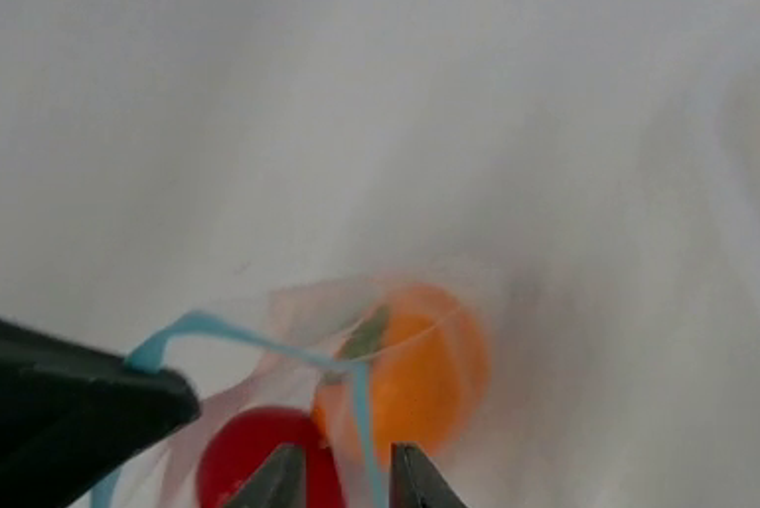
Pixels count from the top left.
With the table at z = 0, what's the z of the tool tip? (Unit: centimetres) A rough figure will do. 24 cm
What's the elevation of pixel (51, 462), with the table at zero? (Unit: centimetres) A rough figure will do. 21 cm
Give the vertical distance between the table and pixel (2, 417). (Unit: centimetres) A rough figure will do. 23 cm
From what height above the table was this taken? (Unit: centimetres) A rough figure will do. 38 cm
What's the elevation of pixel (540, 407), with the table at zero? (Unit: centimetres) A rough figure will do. 0 cm
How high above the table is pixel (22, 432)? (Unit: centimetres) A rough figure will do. 22 cm
